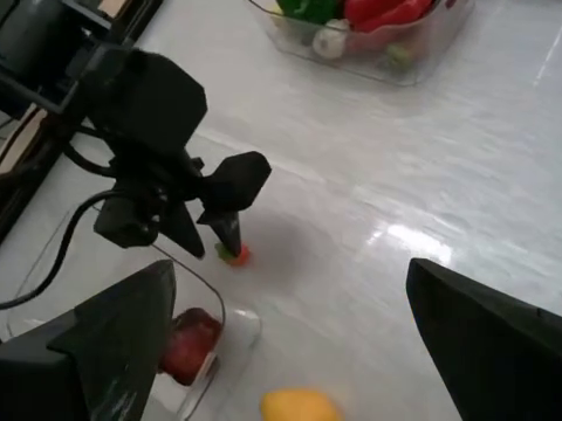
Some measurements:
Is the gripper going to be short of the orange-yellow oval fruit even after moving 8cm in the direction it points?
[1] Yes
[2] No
[1]
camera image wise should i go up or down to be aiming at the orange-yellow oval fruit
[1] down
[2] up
[1]
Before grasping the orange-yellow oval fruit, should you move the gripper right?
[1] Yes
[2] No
[1]
